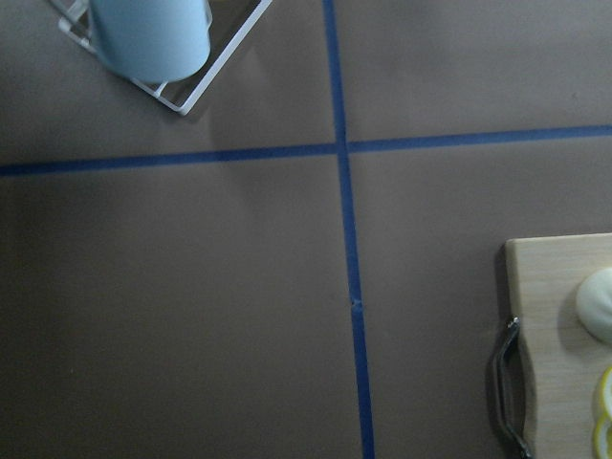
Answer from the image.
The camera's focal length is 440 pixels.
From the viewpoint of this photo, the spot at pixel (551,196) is 376 mm away.
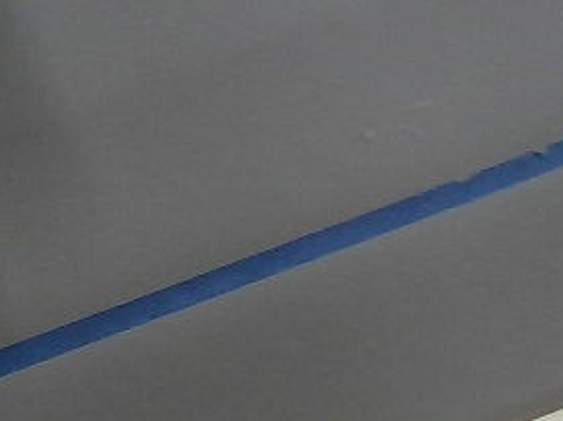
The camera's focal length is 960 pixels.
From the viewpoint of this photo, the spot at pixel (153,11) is 373 mm away.
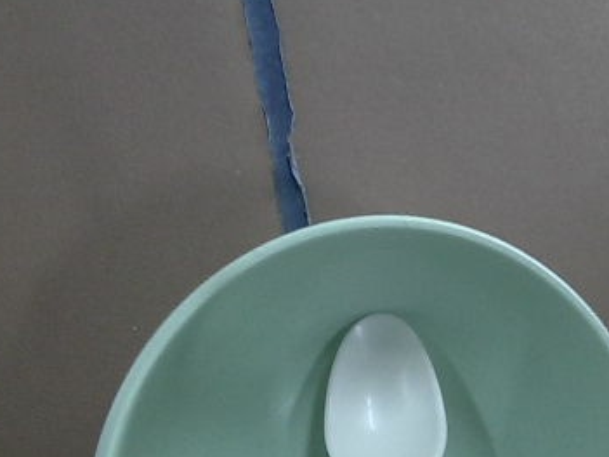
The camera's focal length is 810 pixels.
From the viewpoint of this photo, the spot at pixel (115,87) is 236 mm away.
